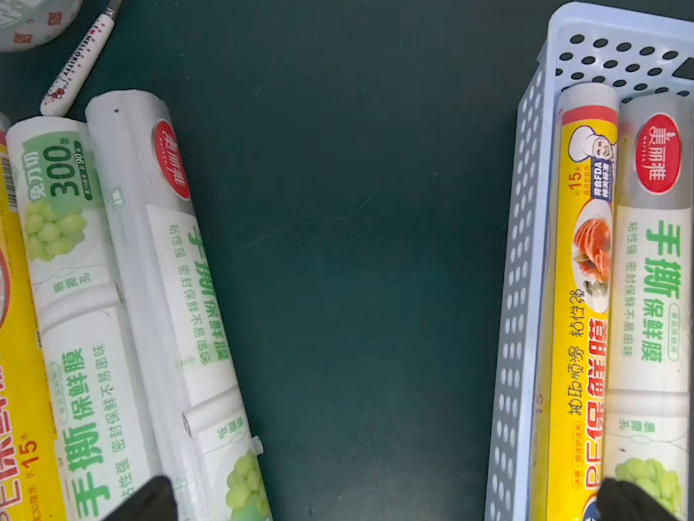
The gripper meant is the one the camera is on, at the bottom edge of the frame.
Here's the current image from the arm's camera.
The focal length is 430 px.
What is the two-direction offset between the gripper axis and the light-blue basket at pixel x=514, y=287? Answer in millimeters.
75 right, 46 down
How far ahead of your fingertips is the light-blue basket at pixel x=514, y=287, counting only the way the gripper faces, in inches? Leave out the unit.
6.8
